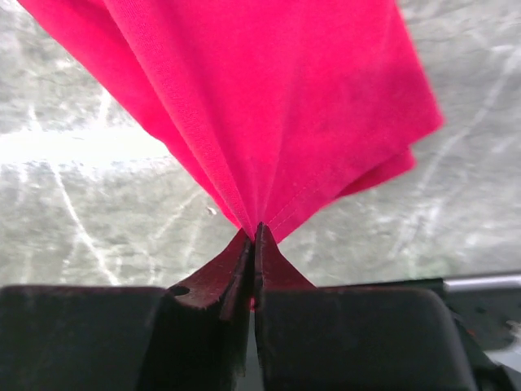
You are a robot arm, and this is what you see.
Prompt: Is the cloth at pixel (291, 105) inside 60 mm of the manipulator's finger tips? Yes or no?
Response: no

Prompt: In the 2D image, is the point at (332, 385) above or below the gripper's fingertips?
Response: below

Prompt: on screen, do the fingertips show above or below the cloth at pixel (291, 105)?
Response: below

